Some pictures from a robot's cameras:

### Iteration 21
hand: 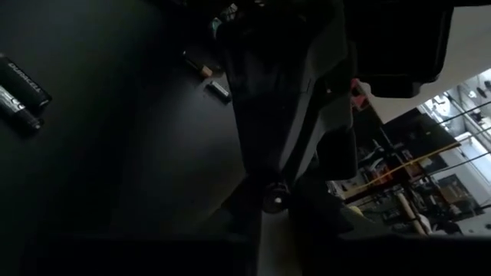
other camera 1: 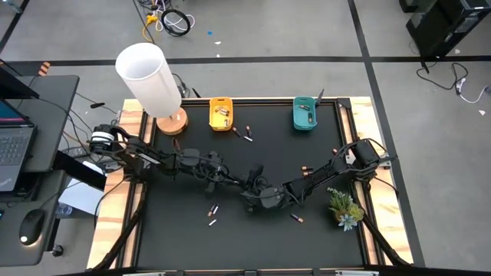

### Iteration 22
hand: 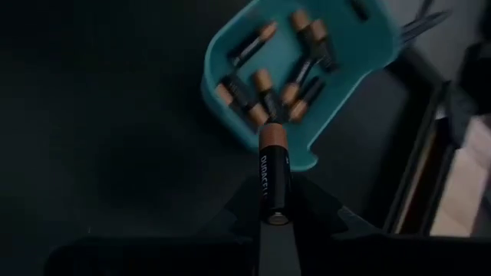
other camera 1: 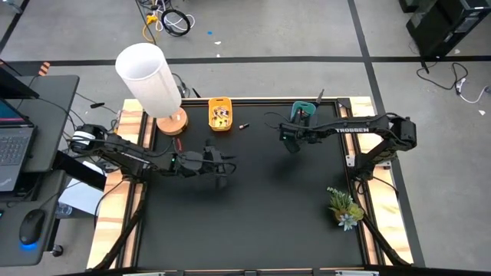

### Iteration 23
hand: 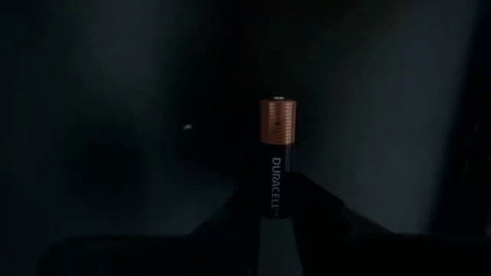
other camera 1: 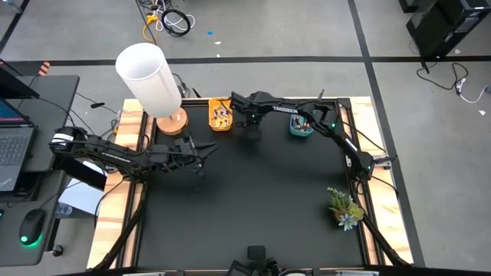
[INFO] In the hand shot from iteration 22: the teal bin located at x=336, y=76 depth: 23.7 centimeters
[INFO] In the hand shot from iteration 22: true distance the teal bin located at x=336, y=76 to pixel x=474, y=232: 34.2 centimeters
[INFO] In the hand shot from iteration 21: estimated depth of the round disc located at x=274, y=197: 8.7 centimeters
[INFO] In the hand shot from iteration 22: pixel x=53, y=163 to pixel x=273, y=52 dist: 18.9 centimeters
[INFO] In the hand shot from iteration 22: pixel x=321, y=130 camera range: 20.3 centimeters
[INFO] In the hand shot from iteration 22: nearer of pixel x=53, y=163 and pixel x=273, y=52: pixel x=53, y=163
